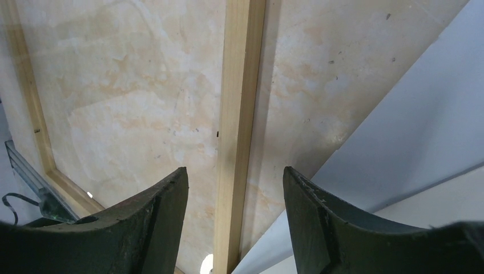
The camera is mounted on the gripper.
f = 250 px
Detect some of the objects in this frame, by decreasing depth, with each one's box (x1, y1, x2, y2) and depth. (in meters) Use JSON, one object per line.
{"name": "wooden strip", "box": [0, 0, 104, 217], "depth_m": 0.363}
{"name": "wooden strip", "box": [213, 0, 265, 274], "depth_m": 0.127}
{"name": "white board", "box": [233, 0, 484, 273], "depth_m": 0.105}
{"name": "white board", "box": [262, 167, 484, 274], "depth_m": 0.104}

